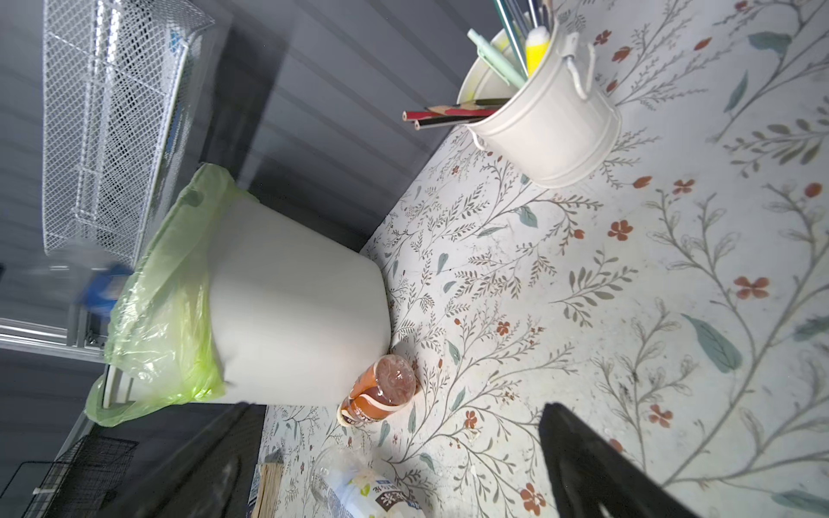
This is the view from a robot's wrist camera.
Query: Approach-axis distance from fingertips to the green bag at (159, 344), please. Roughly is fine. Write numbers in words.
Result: Fourteen centimetres
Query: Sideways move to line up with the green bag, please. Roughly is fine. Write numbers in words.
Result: Left by twenty-one centimetres
